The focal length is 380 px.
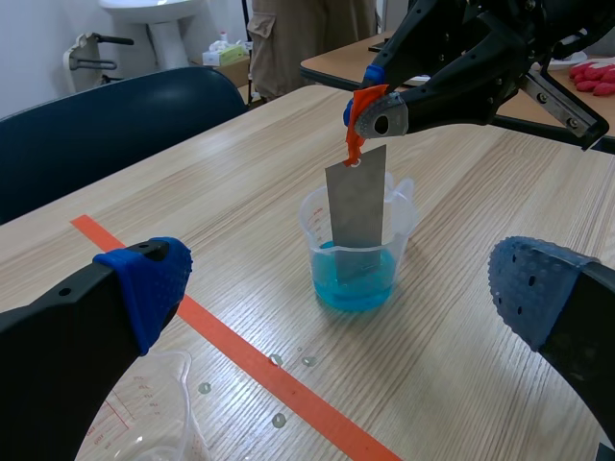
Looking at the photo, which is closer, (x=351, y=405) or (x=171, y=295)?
(x=171, y=295)

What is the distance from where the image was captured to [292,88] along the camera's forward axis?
1.179 meters

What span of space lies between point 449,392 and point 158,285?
9.86 inches

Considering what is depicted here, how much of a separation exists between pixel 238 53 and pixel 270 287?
84.85 inches

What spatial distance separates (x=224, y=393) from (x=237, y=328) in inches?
2.31

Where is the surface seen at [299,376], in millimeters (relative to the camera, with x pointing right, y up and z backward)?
(-8, -107, -291)

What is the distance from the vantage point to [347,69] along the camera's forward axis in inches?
33.11

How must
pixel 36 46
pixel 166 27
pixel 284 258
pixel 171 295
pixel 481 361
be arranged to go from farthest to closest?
pixel 166 27, pixel 36 46, pixel 284 258, pixel 481 361, pixel 171 295

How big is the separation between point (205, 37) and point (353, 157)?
8.433 feet

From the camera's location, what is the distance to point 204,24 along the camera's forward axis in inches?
91.69

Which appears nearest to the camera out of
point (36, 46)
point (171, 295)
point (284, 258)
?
point (171, 295)

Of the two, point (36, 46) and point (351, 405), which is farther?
point (36, 46)

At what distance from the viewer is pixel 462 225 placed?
1.378ft

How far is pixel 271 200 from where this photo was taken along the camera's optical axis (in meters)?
0.477

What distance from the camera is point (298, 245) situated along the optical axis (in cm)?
40.9

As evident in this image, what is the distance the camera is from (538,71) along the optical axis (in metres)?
0.209

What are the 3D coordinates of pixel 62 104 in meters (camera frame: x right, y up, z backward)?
(-0.377, 0.205, -0.570)

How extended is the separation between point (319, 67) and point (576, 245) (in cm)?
66.9

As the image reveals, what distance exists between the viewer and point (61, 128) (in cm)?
56.0

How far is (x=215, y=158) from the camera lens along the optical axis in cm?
56.9

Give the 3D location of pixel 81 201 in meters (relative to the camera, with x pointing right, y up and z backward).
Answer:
(-0.305, 0.049, -0.499)

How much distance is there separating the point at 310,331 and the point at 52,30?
98.21 inches

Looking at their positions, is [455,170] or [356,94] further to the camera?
[455,170]
